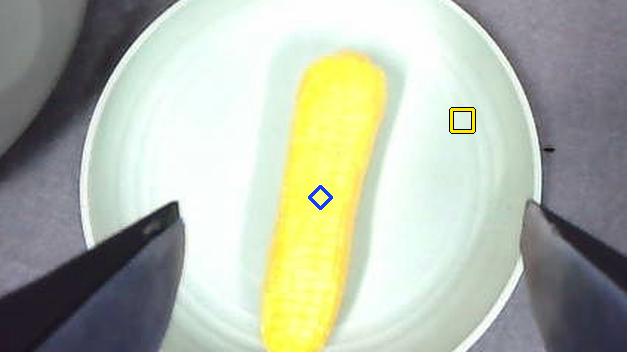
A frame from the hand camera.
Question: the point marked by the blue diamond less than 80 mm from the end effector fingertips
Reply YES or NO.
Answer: NO

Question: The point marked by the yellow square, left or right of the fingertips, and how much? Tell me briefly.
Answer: Probably 52 mm to the right.

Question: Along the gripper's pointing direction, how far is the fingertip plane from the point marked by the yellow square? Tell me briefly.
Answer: 176 mm along the approach axis.

